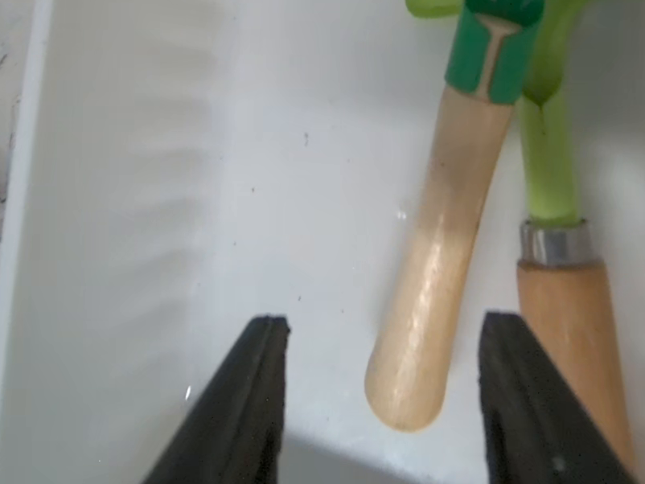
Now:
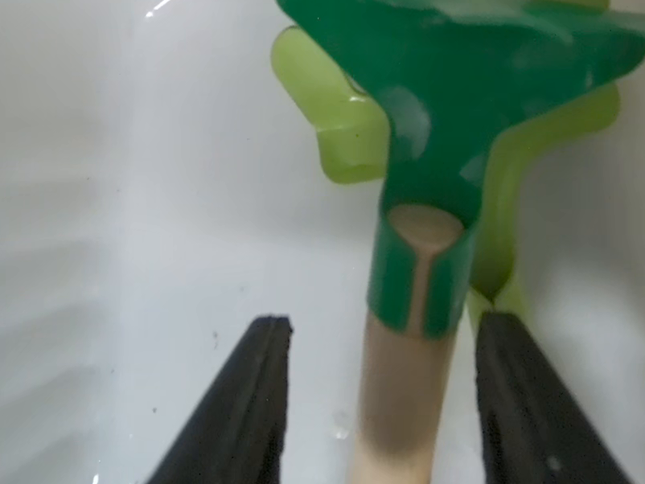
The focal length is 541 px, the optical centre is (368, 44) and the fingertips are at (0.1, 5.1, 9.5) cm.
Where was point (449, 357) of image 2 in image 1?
[501, 129]
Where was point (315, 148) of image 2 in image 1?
out of view
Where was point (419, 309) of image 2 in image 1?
[487, 78]
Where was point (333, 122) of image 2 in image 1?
out of view
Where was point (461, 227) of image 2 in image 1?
[525, 26]
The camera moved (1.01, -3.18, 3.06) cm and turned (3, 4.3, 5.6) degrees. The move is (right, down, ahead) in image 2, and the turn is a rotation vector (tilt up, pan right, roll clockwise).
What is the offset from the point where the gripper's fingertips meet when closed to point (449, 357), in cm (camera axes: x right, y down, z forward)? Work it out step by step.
In image 1: (501, 129)
Lens distortion: small
Without the rotation = (501, 129) rotated by (-3, -4.3, -5.6) degrees = (469, 145)
Parallax in y = 145 - 357 = -212 px
Pixels from centre = 145 - 44 = 101 px
Depth = (focal length * move down - pixels from centre * move ahead) / parallax = (541 * (-3.18) - 101 * 3.06) / (-212) = (-1720.38 - 309.06) / (-212) = -2029.44 / (-212) = 9.6 cm
Right of the camera ≈ 1.4 cm
Down from the camera ≈ 5.2 cm
Offset = (right, down, depth) - fingertips = (1.4, 5.2, 9.6) - (0.1, 5.1, 9.5) = (1.3, 0.1, 0.1) cm
If I closed now, would that point be between the fingertips? yes
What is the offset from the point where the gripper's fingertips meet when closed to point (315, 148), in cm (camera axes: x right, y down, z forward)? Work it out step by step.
In image 1: out of view, so can't triangulate
Depth ≈ 14.3 cm
Right of the camera ≈ -1.4 cm
Down from the camera ≈ 2.5 cm
Offset = (right, down, depth) - fingertips = (-1.4, 2.5, 14.3) - (0.1, 5.1, 9.5) = (-1.5, -2.6, 4.8) cm
If I closed now, would that point be between the fingertips? no
